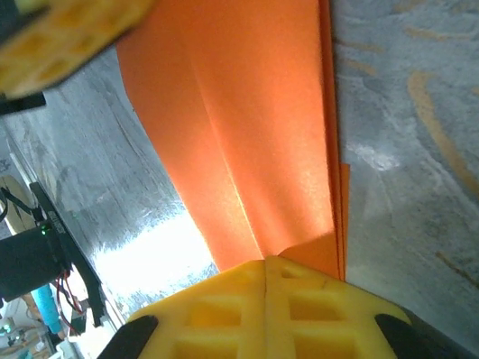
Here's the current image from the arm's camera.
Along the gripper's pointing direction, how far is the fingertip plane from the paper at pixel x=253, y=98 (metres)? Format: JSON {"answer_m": 0.005}
